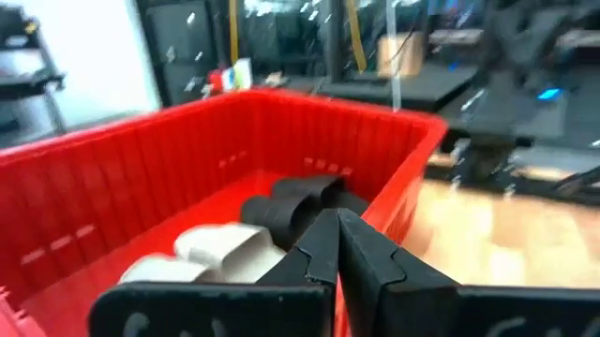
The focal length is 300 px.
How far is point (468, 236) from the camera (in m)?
0.552
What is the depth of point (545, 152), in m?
0.835
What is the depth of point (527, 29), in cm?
31.4
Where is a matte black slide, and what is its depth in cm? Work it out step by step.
Position in the image: (323, 186)
Opposite edges: (277, 181), (360, 197)
Size in pixels = sqrt((360 - 277)^2 + (197 - 181)^2) = 85 px
Physical size ≈ 17.4 cm
Distance from the camera = focal length * physical size / size in pixels = 300 * 17.4 / 85 = 61.4 cm
